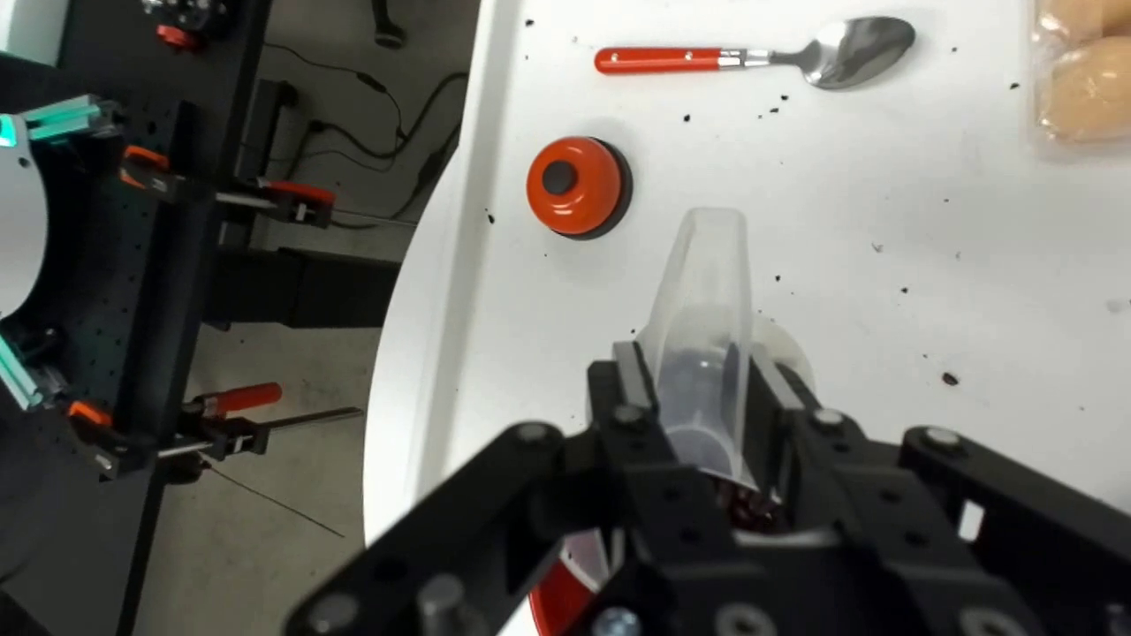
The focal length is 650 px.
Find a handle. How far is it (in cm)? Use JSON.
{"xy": [618, 60], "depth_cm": 42.9}
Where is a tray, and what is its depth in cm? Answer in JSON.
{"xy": [940, 254], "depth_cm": 36.2}
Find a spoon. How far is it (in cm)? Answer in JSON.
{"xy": [858, 47], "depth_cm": 36.5}
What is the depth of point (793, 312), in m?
0.39
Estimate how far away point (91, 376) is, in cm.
51.6
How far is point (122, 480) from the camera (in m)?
0.52
